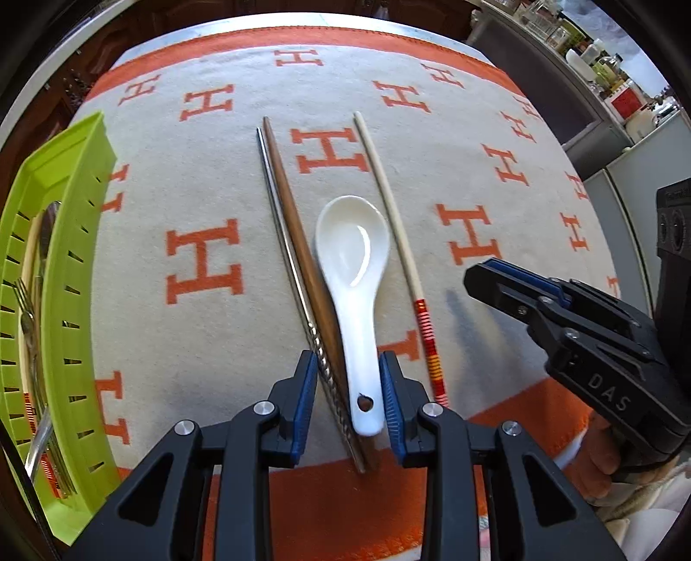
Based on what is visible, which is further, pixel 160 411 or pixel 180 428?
pixel 160 411

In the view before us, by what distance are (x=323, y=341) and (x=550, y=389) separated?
0.187 metres

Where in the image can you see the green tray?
(69, 302)

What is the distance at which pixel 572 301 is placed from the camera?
0.361ft

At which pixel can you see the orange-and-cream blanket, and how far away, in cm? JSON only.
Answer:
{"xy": [203, 181], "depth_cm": 14.3}

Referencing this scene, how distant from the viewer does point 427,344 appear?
14.3cm

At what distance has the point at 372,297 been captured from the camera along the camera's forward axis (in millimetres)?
133

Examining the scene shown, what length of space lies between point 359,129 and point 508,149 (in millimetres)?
170

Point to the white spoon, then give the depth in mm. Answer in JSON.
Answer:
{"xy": [352, 276], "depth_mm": 137}

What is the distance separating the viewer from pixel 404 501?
0.397 feet

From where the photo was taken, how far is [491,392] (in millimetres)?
147

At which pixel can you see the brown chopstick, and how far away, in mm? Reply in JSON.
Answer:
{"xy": [302, 255], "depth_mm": 141}

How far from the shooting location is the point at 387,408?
9.3 centimetres

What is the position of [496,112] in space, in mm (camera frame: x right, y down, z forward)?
(187, -222, 230)

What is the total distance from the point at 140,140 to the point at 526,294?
0.287 m

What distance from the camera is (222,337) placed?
0.126 metres

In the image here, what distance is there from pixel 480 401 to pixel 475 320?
5.3cm

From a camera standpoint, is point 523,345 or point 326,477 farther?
point 523,345

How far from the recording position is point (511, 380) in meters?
0.151

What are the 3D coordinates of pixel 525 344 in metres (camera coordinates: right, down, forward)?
(0.134, 0.038, 0.160)

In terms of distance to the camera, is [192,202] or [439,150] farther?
[439,150]
